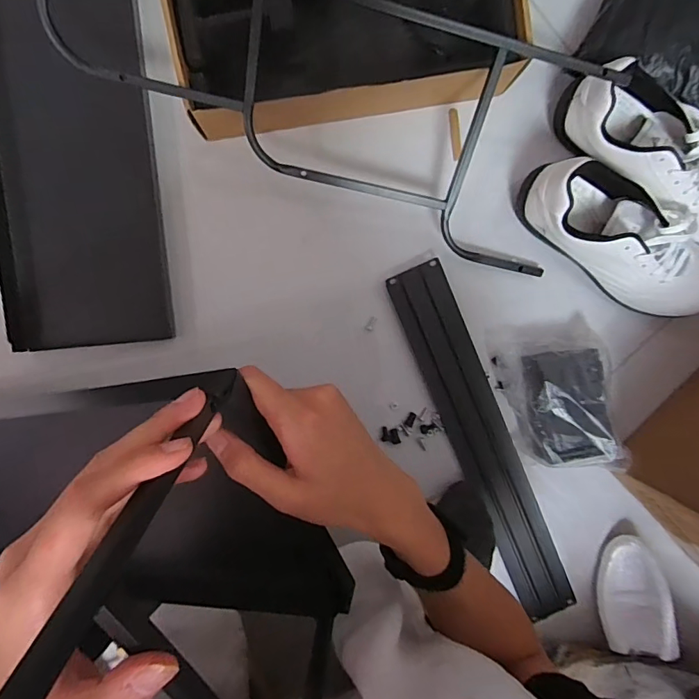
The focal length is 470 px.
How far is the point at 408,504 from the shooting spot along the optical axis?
0.327m

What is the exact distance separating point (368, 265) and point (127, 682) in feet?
1.520

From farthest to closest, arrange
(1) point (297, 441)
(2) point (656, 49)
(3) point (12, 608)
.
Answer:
1. (2) point (656, 49)
2. (1) point (297, 441)
3. (3) point (12, 608)

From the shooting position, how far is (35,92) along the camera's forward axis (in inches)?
21.14

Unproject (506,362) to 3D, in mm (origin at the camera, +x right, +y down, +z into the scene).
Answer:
(191, 16, 575)

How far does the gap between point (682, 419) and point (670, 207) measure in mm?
248

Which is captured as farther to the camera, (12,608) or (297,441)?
(297,441)

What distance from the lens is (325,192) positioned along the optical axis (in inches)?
21.74

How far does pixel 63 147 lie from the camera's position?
1.823 feet

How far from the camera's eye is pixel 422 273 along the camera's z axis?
558 mm

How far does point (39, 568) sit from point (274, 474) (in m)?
0.122

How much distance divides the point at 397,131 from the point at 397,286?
18.7 centimetres

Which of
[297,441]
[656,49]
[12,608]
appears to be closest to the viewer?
[12,608]

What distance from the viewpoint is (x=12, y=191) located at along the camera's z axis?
541 millimetres

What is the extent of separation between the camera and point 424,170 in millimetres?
571

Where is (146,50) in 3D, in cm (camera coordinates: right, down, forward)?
(-23.5, -34.5, 54.4)

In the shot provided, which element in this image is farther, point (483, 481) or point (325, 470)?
point (483, 481)

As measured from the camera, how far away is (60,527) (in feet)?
0.637

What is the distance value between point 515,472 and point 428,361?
0.181 metres

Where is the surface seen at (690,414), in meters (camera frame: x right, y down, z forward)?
(0.403, 0.077, 0.557)

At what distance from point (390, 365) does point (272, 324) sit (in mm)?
155

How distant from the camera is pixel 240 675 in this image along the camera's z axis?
47.7 centimetres

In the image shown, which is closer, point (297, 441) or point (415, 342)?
point (297, 441)
